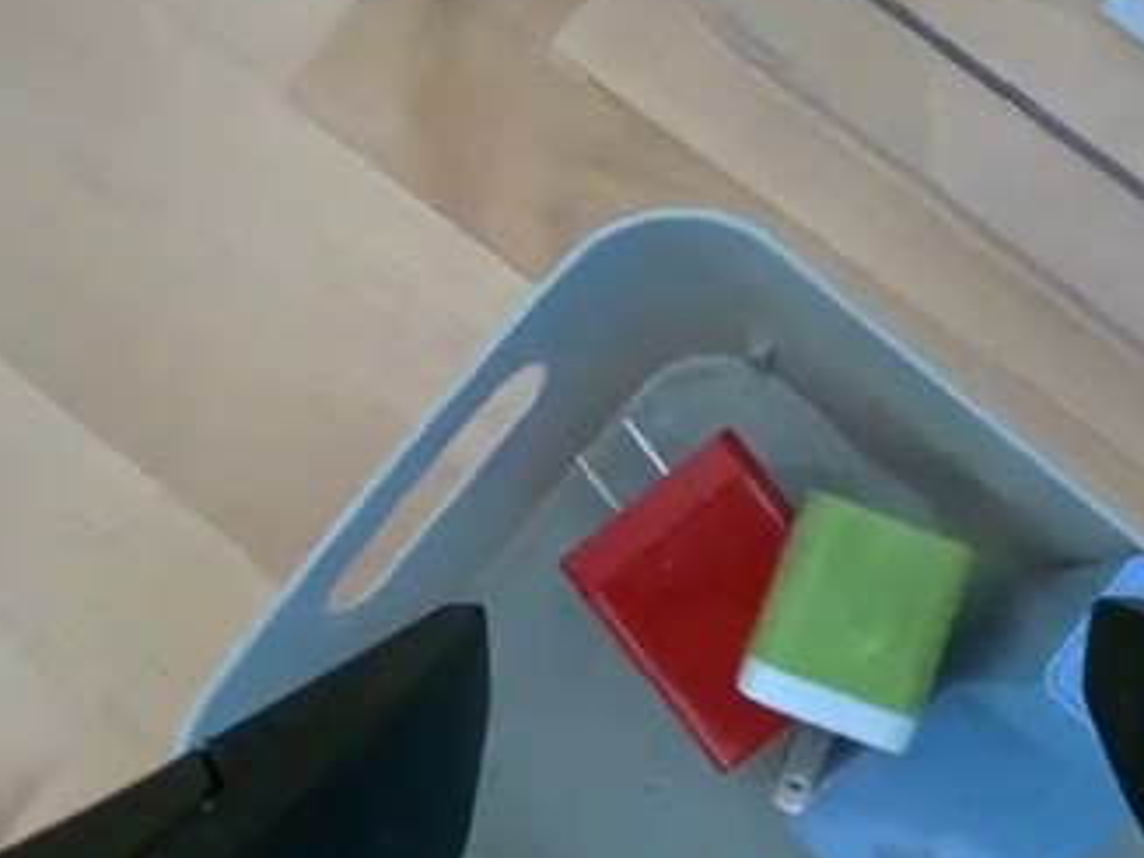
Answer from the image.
Which of the green block seen at (865, 590) and the red charger is at the greater distance from the camera?
the red charger
How far should the jaws open to grab the green block seen at (865, 590) in centimeters?
3.1cm
